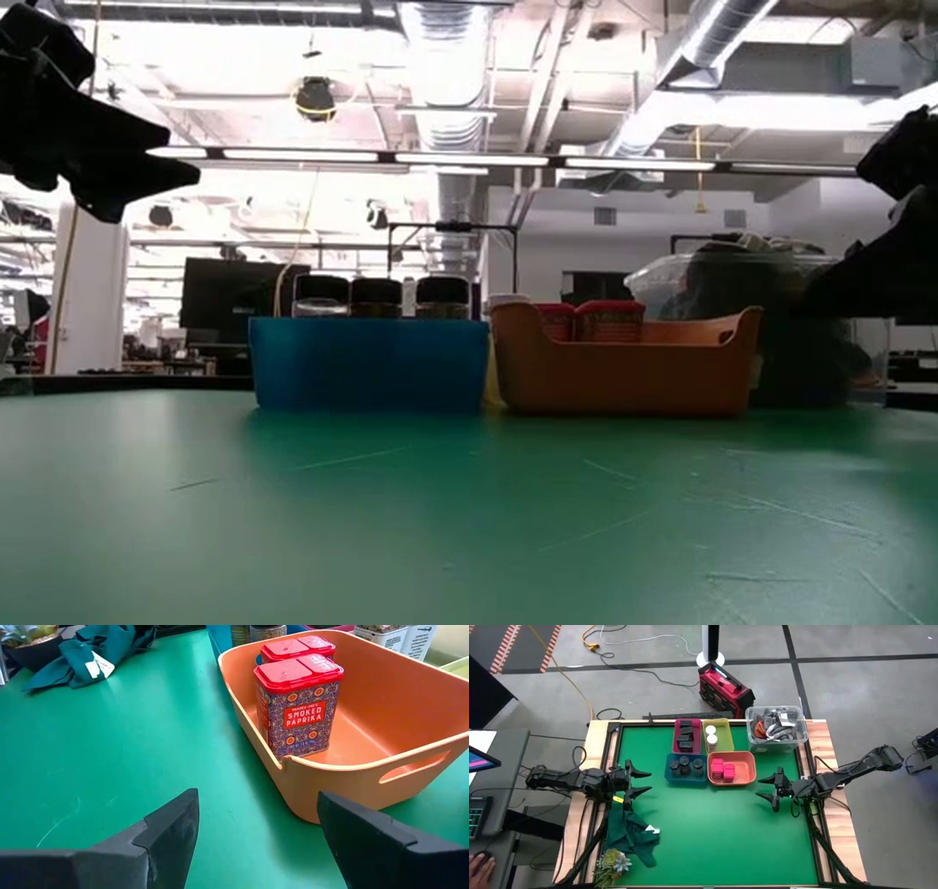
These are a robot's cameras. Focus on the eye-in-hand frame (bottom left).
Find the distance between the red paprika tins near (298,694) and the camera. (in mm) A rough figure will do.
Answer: I'd say 187 millimeters.
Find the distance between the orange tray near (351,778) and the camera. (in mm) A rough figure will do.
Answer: I'd say 124 millimeters.
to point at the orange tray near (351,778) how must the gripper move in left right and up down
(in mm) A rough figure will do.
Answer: Slide 49 millimeters to the right and 3 millimeters up.
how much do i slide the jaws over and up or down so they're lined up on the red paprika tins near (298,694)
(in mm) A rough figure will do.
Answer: 36 millimeters to the right and 37 millimeters up, roughly.
